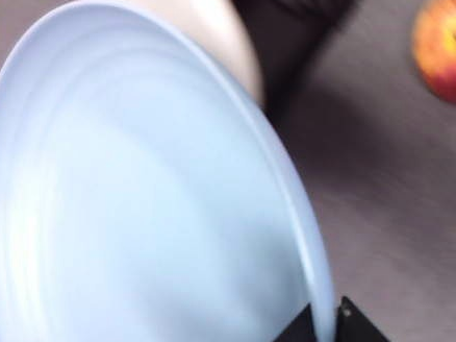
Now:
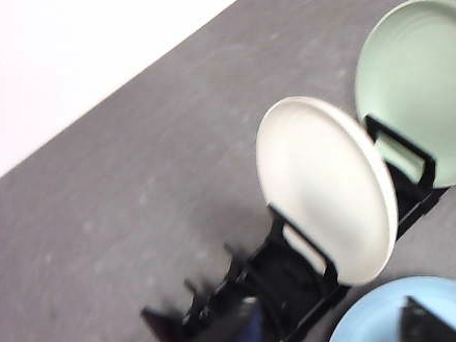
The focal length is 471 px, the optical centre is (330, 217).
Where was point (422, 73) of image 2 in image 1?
out of view
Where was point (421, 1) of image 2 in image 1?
out of view
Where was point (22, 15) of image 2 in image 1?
out of view
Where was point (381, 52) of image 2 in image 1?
out of view
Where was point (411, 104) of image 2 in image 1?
out of view
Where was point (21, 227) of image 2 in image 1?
out of view
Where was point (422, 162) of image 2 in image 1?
out of view
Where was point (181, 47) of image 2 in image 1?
out of view
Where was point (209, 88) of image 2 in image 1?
out of view
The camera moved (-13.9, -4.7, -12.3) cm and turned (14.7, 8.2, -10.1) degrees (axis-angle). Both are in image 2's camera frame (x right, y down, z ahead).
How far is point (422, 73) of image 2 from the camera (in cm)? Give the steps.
Match in image 1: out of view, so can't triangulate
Depth by eye: about 53.6 cm
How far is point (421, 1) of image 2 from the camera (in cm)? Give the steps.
Match in image 1: out of view, so can't triangulate
Depth by eye: about 49.2 cm
